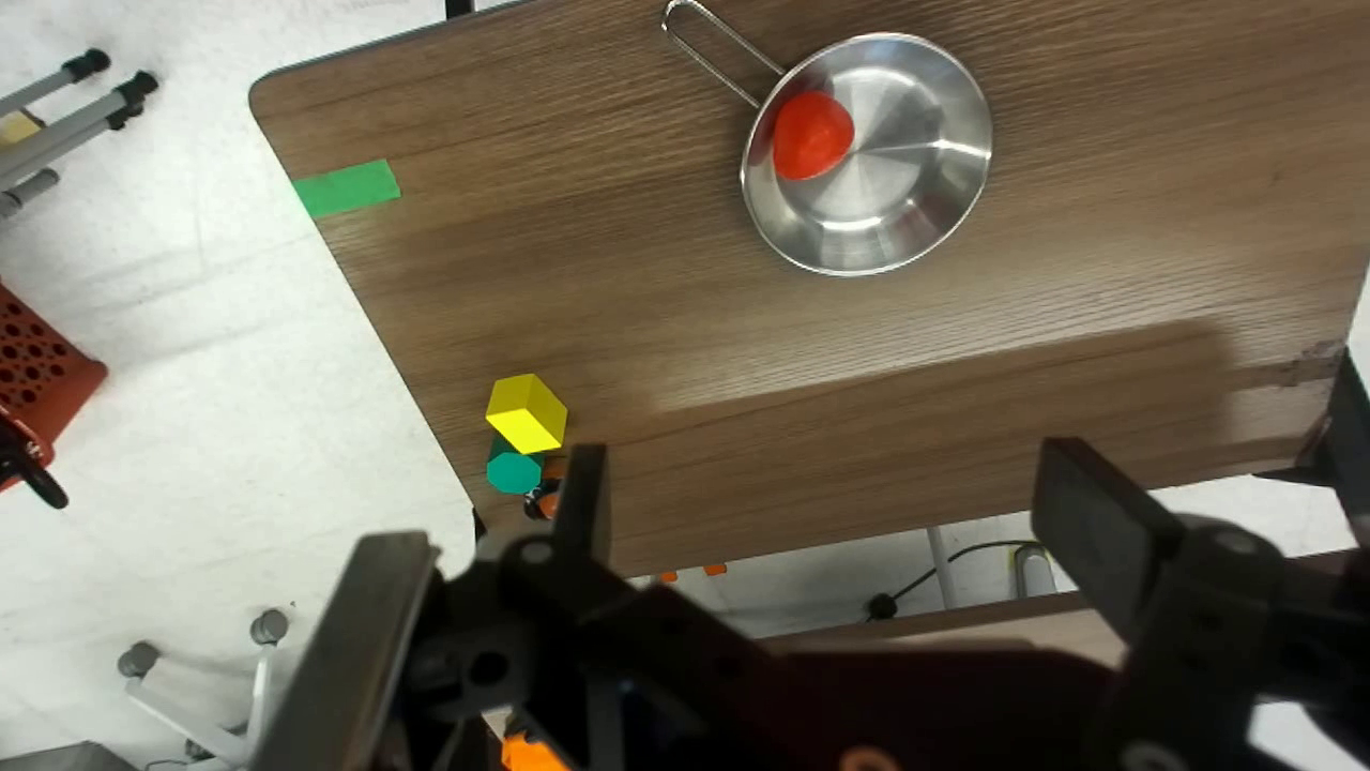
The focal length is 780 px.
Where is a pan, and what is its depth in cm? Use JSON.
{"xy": [899, 178], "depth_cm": 45.1}
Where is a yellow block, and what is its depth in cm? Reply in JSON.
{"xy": [526, 416], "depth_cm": 51.1}
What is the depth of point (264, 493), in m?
1.526
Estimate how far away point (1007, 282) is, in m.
0.494
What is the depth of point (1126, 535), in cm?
13.0
